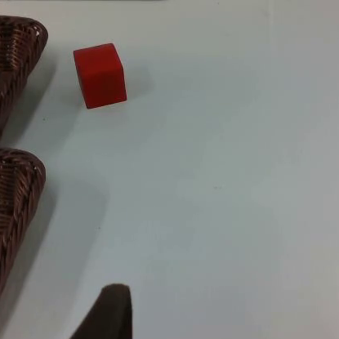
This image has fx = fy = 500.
<question>Looking at the red cube at (99, 74), how wide is it? (Unit: metres)</question>
<answer>0.051 m.</answer>
<question>The red cube at (99, 74) — depth? (Unit: metres)</question>
<answer>0.550 m.</answer>
